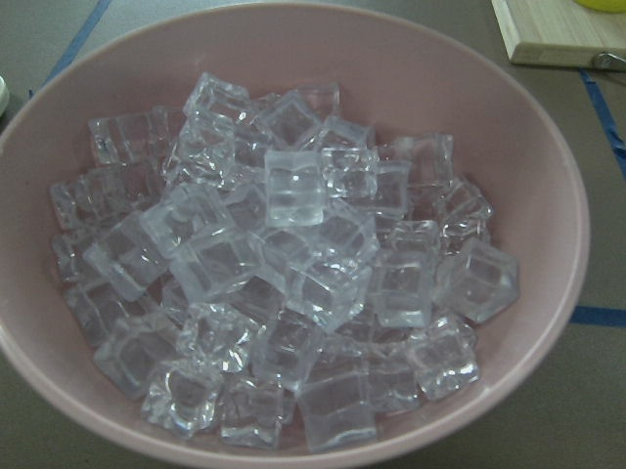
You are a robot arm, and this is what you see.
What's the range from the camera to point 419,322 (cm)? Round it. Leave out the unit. 18
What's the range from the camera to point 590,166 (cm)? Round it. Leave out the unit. 30
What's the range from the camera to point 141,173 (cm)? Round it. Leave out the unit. 20
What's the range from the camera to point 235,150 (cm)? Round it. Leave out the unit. 20
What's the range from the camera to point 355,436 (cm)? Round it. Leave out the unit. 15
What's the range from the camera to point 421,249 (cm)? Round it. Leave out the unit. 19
